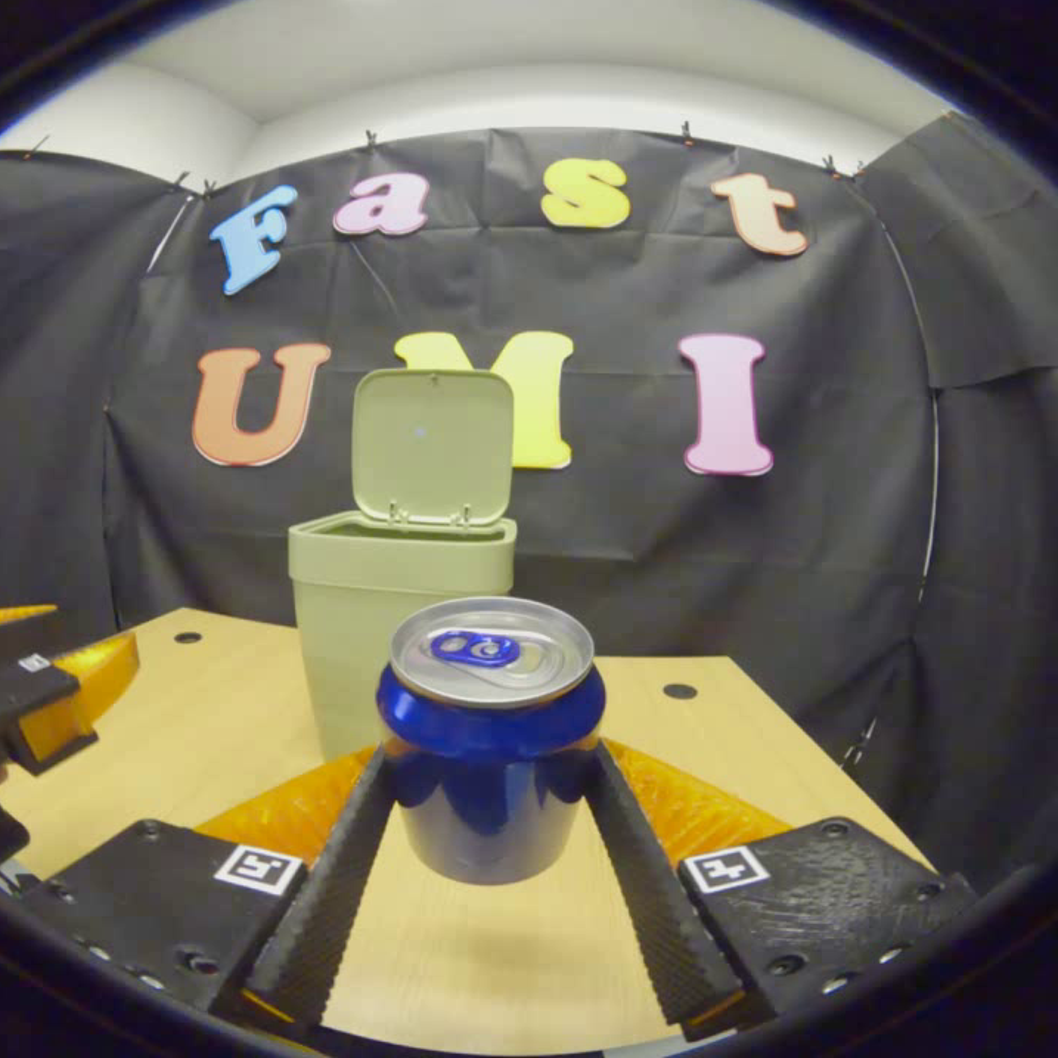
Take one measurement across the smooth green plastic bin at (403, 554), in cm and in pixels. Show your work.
Physical size ≈ 18.7 cm
Edge pixels: (290, 565), (513, 560)
Apparent size = √((513 - 290)² + (565 - 560)²) = 223 px
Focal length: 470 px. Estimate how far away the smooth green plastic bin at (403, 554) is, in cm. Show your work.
Distance = focal length × physical size / apparent size = 470 × 18.7 / 223 = 39.4 cm
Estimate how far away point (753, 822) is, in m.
0.08
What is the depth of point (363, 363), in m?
0.88
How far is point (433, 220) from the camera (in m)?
0.82
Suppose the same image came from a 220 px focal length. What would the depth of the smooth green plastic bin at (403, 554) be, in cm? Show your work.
Distance = focal length × physical size / apparent size = 220 × 18.7 / 223 = 18.4 cm
